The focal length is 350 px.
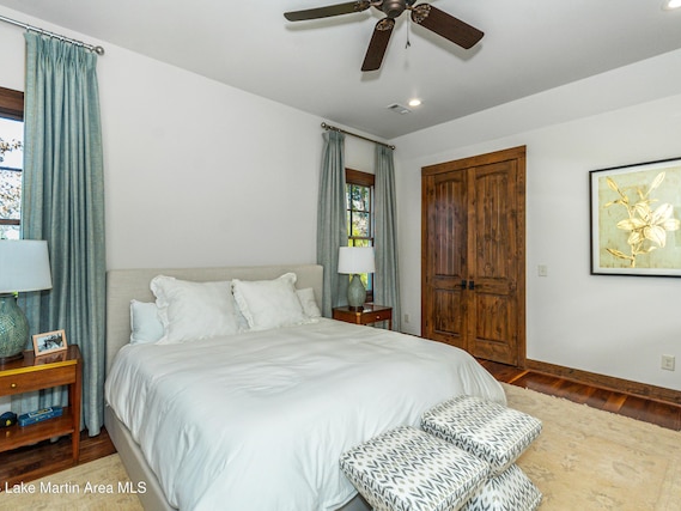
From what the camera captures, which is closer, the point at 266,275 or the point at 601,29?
the point at 601,29

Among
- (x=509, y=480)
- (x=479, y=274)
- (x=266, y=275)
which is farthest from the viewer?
(x=479, y=274)

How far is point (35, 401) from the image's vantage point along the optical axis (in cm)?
225

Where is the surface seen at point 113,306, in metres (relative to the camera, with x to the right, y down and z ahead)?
(-1.66, 0.38, 2.53)

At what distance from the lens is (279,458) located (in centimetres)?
122

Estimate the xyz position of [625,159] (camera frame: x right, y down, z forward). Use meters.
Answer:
(2.62, -0.88, 3.19)

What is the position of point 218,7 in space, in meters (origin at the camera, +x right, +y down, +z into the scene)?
(-0.80, -1.63, 2.28)

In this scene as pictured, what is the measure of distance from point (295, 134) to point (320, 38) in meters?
1.35

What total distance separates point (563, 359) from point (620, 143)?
7.09 feet

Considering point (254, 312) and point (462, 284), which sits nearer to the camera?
point (254, 312)

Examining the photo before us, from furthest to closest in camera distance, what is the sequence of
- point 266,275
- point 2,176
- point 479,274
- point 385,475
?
point 479,274 > point 266,275 > point 2,176 > point 385,475

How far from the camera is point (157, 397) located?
1.63m

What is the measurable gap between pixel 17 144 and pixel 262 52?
1.87m

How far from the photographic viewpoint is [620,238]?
10.5 ft

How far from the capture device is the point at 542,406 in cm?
282

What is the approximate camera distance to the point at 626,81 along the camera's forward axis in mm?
3014

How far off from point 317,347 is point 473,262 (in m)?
2.74

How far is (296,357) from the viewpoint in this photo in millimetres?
2007

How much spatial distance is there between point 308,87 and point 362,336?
242cm

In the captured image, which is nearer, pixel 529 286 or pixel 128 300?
pixel 128 300

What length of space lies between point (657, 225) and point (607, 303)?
80 centimetres

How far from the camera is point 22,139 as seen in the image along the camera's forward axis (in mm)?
2431

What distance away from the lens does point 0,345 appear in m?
1.94
